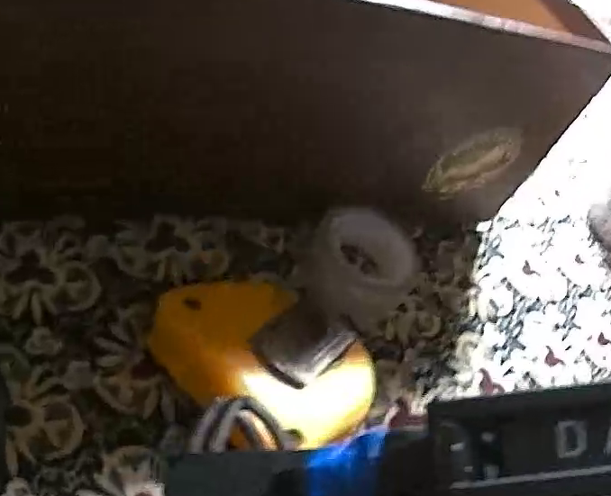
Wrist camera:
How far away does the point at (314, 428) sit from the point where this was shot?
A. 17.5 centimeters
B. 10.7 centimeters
A
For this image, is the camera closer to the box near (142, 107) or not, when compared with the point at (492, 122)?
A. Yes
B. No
A
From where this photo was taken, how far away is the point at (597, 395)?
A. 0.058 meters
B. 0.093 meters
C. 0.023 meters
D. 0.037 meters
B
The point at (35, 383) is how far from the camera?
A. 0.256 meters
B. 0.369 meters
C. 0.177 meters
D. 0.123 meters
C
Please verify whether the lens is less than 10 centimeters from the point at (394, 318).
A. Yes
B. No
B
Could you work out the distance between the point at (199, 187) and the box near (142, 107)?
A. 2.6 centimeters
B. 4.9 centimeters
B
